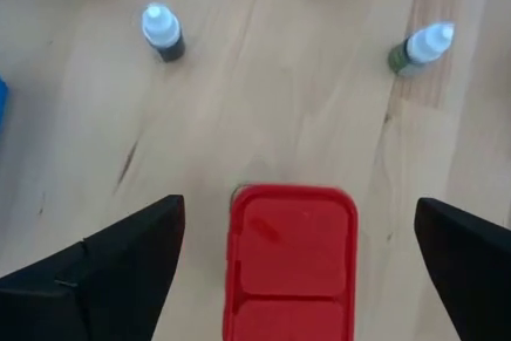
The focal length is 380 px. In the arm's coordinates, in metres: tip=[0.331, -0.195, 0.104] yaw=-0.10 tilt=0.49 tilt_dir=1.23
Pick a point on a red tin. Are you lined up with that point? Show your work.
Red tin: at (288, 266)
Going straight down, the gripper lands at: (282, 209)
Gap right in the picture ≈ 0.002 m
Gap up in the picture ≈ -0.020 m
Picture right, in the arm's axes = (cos(yaw), sin(yaw)) = (cos(-0.10), sin(-0.10)) = (0.995, -0.100)
Picture up, in the arm's axes = (-sin(yaw), cos(yaw)) = (0.100, 0.995)
Move = gap right × picture right + gap up × picture up = 0.002 × (0.995, -0.100) + (-0.020) × (0.100, 0.995) = (0.000, -0.020) m
Goal = tip + move = (0.331, -0.195) + (0.000, -0.020) = (0.331, -0.215) m
Length of the move = √(0.000² + (-0.020)²) = 0.02000 m
Lined up (within 0.02 m)? 0.02000 ≥ 0.02, so no
